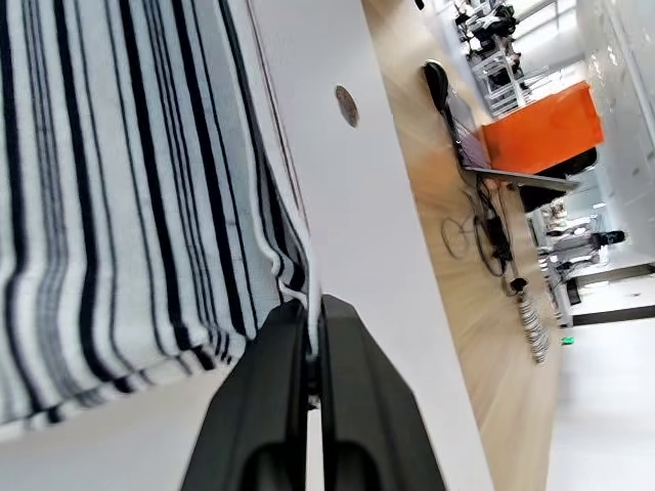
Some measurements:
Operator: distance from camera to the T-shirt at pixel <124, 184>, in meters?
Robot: 0.132 meters.
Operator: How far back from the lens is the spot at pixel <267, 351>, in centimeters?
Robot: That's 7.1 centimeters.
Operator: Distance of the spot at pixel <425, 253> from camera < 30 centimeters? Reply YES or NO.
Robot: NO.
